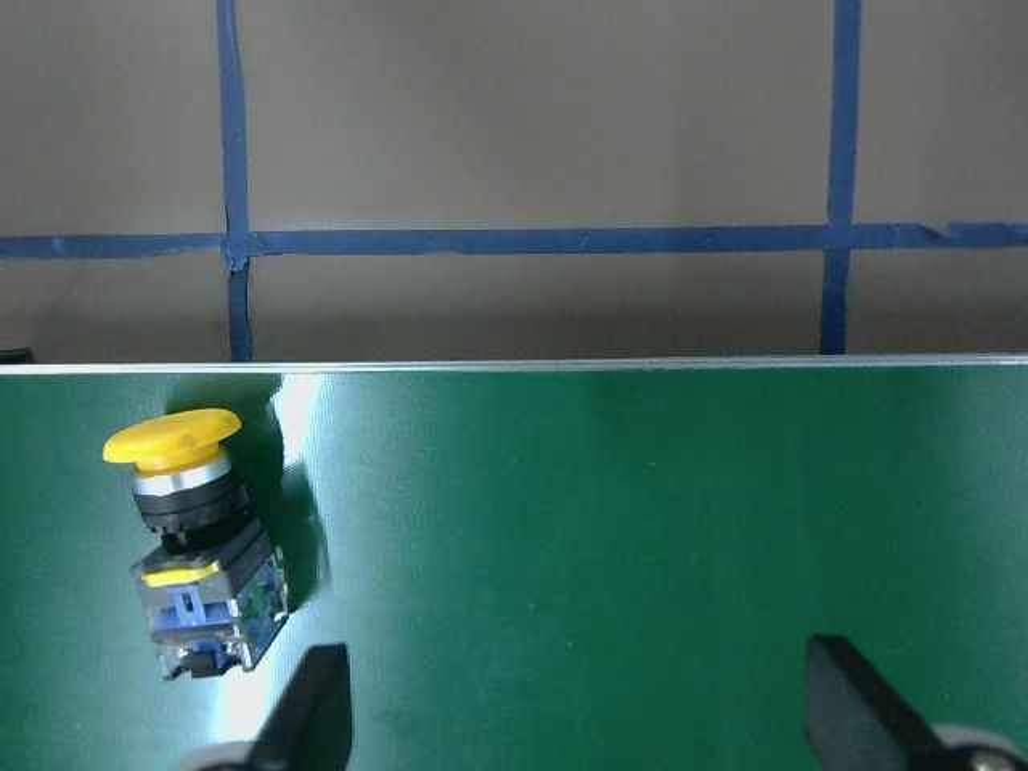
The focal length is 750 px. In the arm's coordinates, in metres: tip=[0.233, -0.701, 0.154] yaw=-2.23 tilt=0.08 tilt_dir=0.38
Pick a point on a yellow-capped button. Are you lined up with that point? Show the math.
Yellow-capped button: pixel (172, 442)
Going straight down, the gripper lands at: (571, 540)
Gap right in the image ≈ -0.118 m
Gap up in the image ≈ 0.039 m
Image right, in the arm's axes = (cos(yaw), sin(yaw)) = (cos(-2.23), sin(-2.23)) = (-0.612, -0.790)
Image up, in the arm's axes = (-sin(yaw), cos(yaw)) = (0.790, -0.612)
Move = gap right · image right + gap up · image up = -0.118 · (-0.612, -0.790) + 0.039 · (0.790, -0.612) = (0.103, 0.069) m
Goal = tip + move = (0.233, -0.701) + (0.103, 0.069) = (0.336, -0.632) m
Distance to move = √(0.103² + 0.069²) = 0.124 m
Lined up (within 0.02 m)? 0.124 ≥ 0.02, so no
